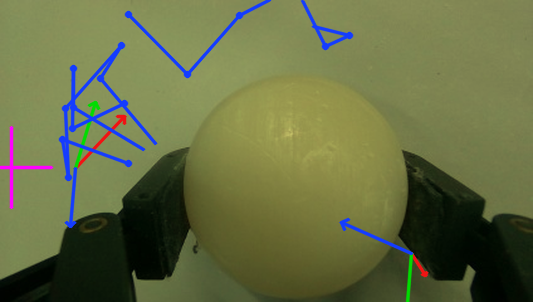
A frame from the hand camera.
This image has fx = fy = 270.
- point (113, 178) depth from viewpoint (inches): 4.8
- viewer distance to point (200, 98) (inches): 4.9
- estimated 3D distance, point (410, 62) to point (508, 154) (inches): 1.9
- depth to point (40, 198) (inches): 5.0
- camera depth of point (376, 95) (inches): 4.4
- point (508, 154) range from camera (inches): 3.8
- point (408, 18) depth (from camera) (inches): 4.6
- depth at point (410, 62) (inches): 4.4
